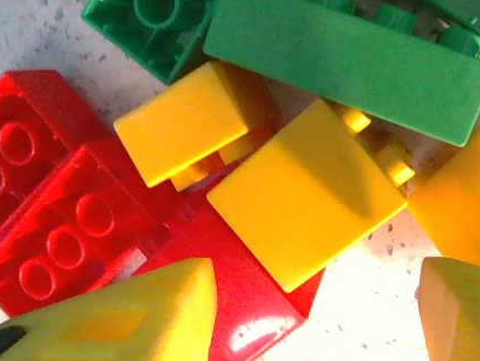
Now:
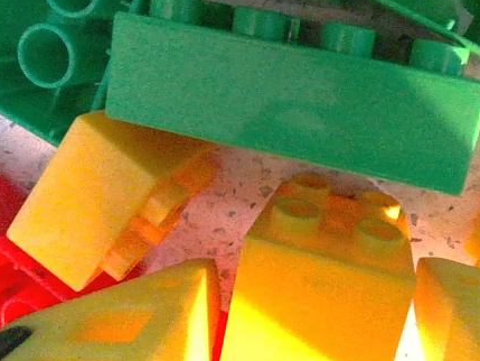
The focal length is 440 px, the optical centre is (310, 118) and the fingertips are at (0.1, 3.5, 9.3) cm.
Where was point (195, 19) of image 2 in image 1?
out of view
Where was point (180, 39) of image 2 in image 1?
[270, 1]
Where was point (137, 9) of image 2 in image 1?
out of view
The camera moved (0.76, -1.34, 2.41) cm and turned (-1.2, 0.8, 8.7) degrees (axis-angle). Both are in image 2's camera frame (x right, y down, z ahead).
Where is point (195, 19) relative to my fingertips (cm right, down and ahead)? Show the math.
Same point in image 1: out of view, so can't triangulate
Depth by eye ≈ 7.8 cm
Right of the camera = (x − centre x) × depth ÷ focal length = (195 − 310) × 7.8 ÷ 440 = -2.0 cm
Down from the camera = (y − centre y) × depth ÷ focal length = (19 − 118) × 7.8 ÷ 440 = -1.8 cm
From the fingertips = (right, down, depth) − fingertips = (-2.0, -1.8, 7.8) − (0.1, 3.5, 9.3) = (-2.1, -5.3, -1.5) cm
Would closing now pinch that exact spot? no
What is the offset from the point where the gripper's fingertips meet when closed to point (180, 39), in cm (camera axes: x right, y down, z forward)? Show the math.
Same point in image 1: (270, 1)
Lens distortion: small
With the camera's turn undone = (270, 1) rotated by (1.2, -0.8, -8.7) degrees = (245, -1)
Shift in x = 245 − 180 = 65 px
Pixels from centre = 245 − 310 = -65 px
Depth = (focal length × move right − pixels from centre × move ahead) ÷ shift = (440 × 0.76 − (-65) × 2.41) ÷ 65 = (334.4 − (-156.65)) ÷ 65 = 491.05 ÷ 65 = 7.6 cm
Right of the camera = (x − centre x) × depth ÷ focal length = (180 − 310) × 7.6 ÷ 440 = -2.2 cm
Down from the camera = (y − centre y) × depth ÷ focal length = (39 − 118) × 7.6 ÷ 440 = -1.4 cm
From the fingertips = (right, down, depth) − fingertips = (-2.2, -1.4, 7.6) − (0.1, 3.5, 9.3) = (-2.3, -4.9, -1.7) cm
Would closing now pinch that exact spot? no
